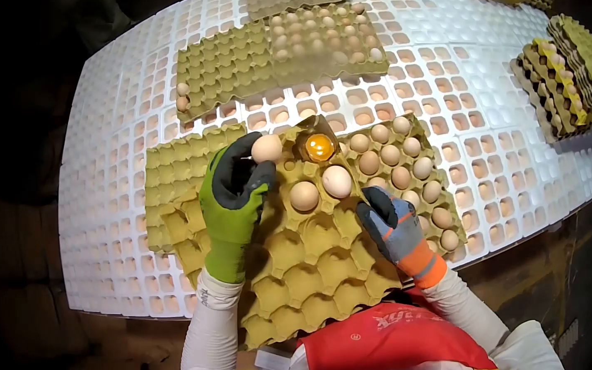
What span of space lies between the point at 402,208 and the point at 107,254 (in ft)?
2.659

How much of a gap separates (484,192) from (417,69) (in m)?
0.400

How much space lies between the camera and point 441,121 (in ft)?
1.889

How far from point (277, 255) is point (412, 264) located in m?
0.180

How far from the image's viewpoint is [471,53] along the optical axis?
584mm

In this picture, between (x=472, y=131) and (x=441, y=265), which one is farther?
(x=472, y=131)

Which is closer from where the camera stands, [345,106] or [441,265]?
[441,265]

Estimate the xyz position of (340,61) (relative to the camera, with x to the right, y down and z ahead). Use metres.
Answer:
(0.112, -0.316, 0.585)

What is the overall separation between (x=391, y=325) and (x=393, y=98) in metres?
0.516

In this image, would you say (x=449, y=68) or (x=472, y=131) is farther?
(x=449, y=68)

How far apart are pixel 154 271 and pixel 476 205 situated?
0.834 meters

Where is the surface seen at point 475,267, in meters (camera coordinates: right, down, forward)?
(1.218, 0.555, 1.347)

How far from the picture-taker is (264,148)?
0.899 ft

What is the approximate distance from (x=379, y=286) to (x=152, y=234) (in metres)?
0.522

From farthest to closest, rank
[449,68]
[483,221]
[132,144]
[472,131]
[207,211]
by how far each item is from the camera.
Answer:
[132,144] > [449,68] > [472,131] > [483,221] > [207,211]

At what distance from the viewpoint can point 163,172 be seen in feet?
1.898

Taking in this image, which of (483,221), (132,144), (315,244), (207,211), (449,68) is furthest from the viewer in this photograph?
(132,144)

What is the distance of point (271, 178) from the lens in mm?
267

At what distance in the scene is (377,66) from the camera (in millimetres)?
578

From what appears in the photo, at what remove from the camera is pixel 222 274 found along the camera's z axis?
0.266 metres

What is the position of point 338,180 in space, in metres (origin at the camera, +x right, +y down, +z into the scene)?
(0.052, -0.006, 0.312)

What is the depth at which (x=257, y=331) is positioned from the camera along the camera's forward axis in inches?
13.77

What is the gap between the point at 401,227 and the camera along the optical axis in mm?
283
